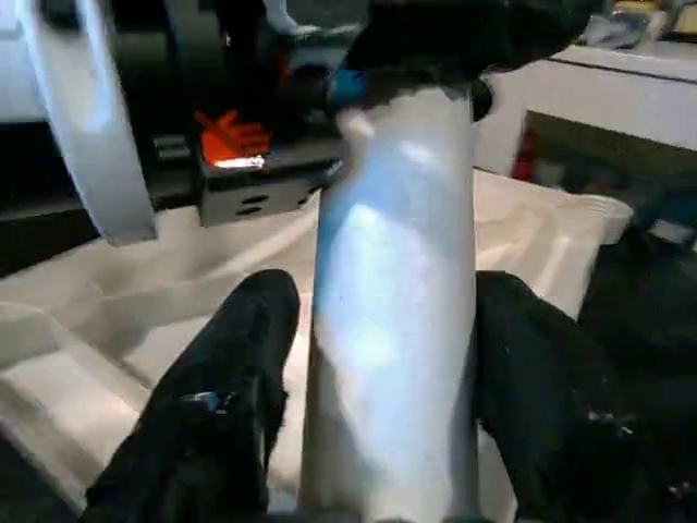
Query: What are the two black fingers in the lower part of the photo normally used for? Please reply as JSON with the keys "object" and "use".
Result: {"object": "gripper fingers", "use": "grasping and holding objects"}
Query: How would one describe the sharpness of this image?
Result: The image is rather soft and blurry, with little fine detail visible.
Query: distance from camera to point (406,233)?
Result: Roughly 9.4 centimetres.
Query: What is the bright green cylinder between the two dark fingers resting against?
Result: The cylinder between the fingers is not bright green but silvery white, and what it rests against cannot be stated with certainty.
Query: distance camera the leg at (392,315)
Result: Roughly 8.8 centimetres.
Query: How far is point (513,294) from where the picture was taken?
Result: Roughly 8.9 centimetres.
